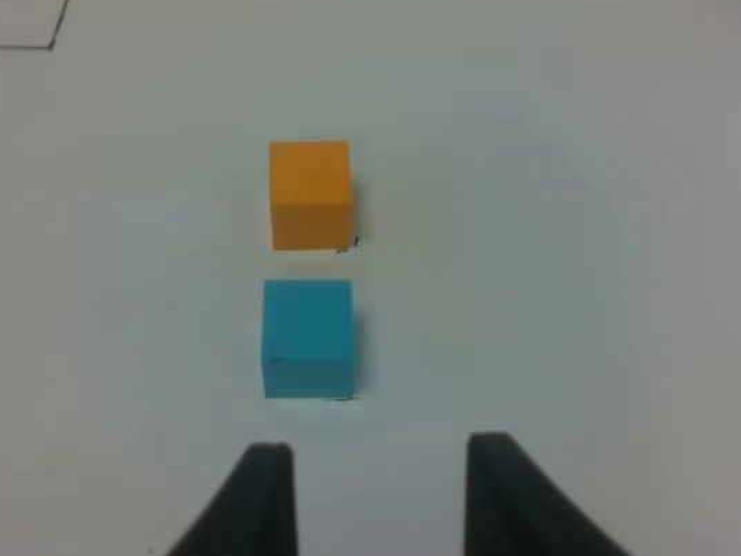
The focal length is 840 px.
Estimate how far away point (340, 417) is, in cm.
38.8
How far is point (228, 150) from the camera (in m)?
0.480
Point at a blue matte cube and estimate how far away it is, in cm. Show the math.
Location: (307, 314)
Edge pixels: (307, 281), (307, 397)
Apparent span = 397 - 281 = 116 px
Actual span ≈ 5.3 cm
Distance = focal length · actual span / apparent span = 840 · 5.3 / 116 = 38.4 cm
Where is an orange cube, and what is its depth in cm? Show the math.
Location: (310, 174)
Edge pixels: (311, 142), (311, 248)
Apparent span = 248 - 142 = 106 px
Actual span ≈ 5.5 cm
Distance = focal length · actual span / apparent span = 840 · 5.5 / 106 = 43.6 cm
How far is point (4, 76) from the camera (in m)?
0.508
